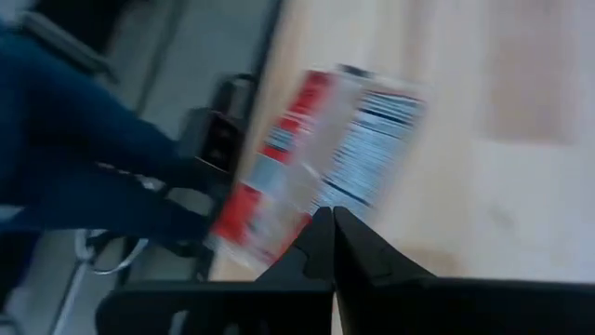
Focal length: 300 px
Q: What's the depth to the point at [460, 215]? (Unit: centimetres) Answer in JSON.
A: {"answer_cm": 18.2}
Q: Camera-wise, the point at [401, 215] or the point at [469, 21], which is closer? Answer in JSON.
A: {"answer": "point at [401, 215]"}
Q: camera to the point at [579, 194] distance pls
(Unit: centimetres) Answer in JSON.
A: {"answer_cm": 16.4}
Q: Length of the straight line joining the point at [460, 215] and the point at [351, 169]? (Unit: centimetres) Answer in JSON.
A: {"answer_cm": 7.5}
Q: Work out how much farther the point at [98, 279] lies from the camera than the point at [277, 80] does. (Unit: centimetres) Answer in JSON.
A: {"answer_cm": 99.0}
Q: What distance separates the point at [351, 169] from the camera? (Unit: centimetres) Answer in JSON.
A: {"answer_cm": 21.7}
